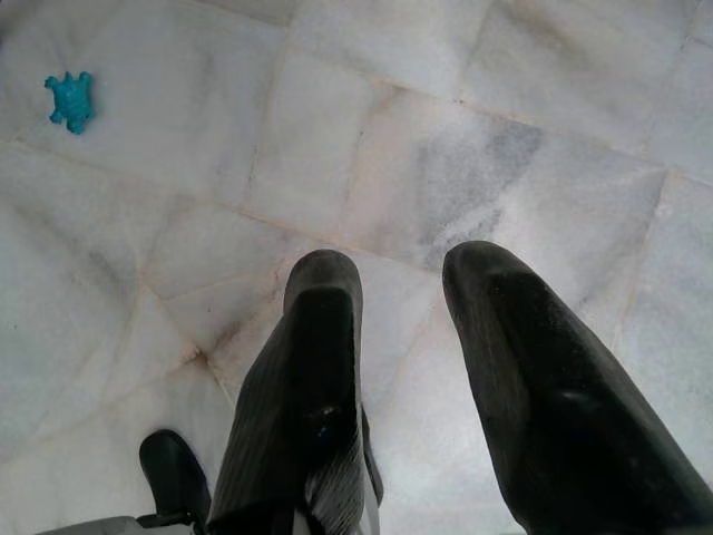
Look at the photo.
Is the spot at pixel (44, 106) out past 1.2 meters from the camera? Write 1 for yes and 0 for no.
0
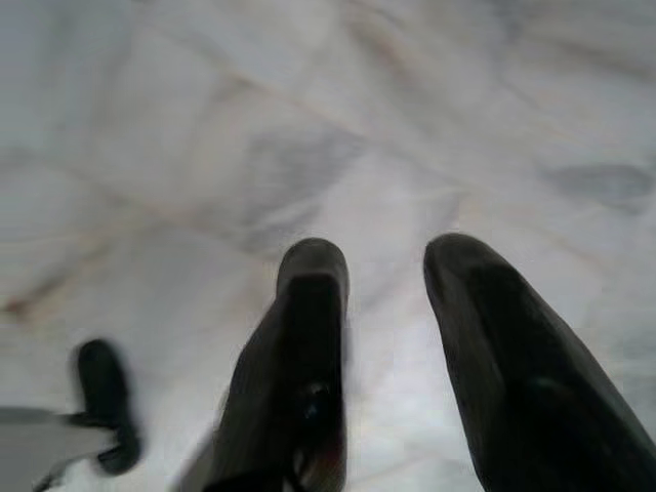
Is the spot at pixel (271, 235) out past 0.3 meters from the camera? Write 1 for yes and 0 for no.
1
